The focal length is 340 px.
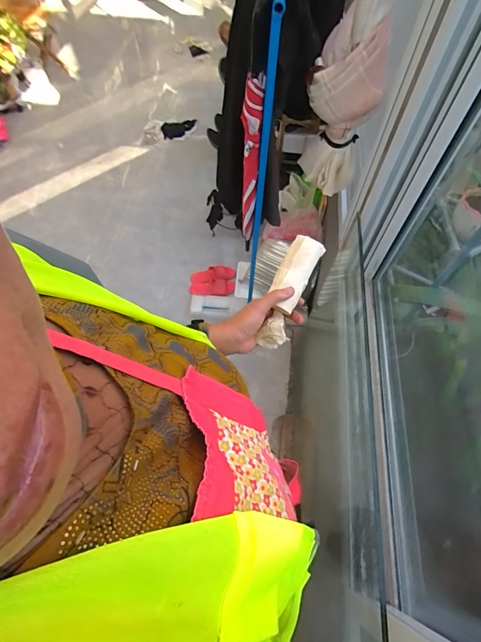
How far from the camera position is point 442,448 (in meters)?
1.034

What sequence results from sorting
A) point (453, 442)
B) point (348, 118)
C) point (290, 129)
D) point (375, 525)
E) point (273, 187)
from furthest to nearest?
1. point (290, 129)
2. point (273, 187)
3. point (453, 442)
4. point (348, 118)
5. point (375, 525)

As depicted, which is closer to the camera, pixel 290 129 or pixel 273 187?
pixel 273 187

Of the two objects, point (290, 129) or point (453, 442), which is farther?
point (290, 129)

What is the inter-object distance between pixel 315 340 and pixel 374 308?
0.718 m

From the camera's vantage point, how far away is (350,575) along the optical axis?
2.457 feet

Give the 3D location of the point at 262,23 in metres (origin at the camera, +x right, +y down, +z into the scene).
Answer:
(0.049, -0.658, 0.743)

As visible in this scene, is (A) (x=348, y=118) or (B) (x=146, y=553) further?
(A) (x=348, y=118)

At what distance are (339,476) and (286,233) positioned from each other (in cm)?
113.3

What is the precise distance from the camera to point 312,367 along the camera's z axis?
1.664 m

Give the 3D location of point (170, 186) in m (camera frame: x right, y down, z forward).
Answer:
(-0.445, -0.857, 2.136)

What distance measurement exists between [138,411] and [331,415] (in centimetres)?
144.9

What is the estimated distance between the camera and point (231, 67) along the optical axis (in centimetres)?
128.5

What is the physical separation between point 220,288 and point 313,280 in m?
0.535

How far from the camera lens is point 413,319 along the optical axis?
45.28 inches

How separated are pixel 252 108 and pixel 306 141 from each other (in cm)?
28.3

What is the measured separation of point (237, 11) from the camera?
1.131 m

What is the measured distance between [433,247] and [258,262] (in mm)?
794

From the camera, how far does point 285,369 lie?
1.708m

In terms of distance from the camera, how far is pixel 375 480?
0.818 m

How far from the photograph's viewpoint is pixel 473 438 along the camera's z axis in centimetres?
97.4

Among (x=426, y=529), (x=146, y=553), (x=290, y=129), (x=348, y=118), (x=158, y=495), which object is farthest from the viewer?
(x=290, y=129)

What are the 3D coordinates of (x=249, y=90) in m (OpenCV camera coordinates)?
(0.022, -0.561, 0.818)
